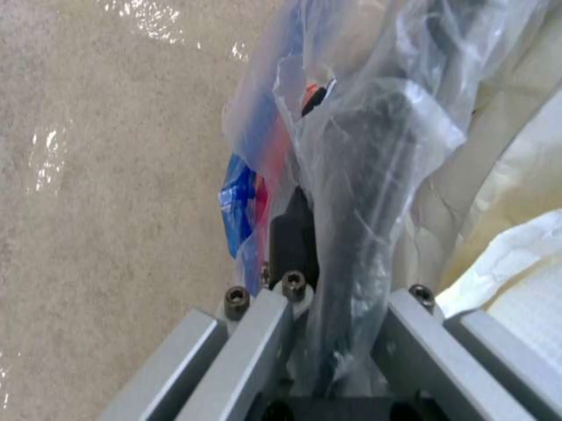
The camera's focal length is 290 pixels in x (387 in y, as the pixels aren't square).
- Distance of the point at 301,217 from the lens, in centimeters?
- Roughly 12.1 centimeters
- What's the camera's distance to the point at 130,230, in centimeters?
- Roughly 40.0 centimeters
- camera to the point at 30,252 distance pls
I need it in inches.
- Roughly 14.7 inches
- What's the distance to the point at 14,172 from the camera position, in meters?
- Roughly 0.378 meters
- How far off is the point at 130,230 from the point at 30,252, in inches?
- Roughly 4.9 inches
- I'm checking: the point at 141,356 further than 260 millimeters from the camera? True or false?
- True
